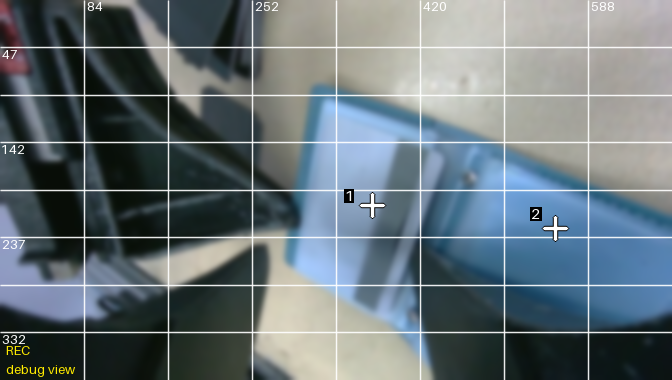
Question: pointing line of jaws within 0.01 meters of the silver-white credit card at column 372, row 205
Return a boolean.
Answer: False

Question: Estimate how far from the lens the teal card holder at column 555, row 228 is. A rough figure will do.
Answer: 0.11 meters from the camera.

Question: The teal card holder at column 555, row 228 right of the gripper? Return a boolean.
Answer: True

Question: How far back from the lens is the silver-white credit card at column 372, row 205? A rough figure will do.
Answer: Close to 0.15 meters.

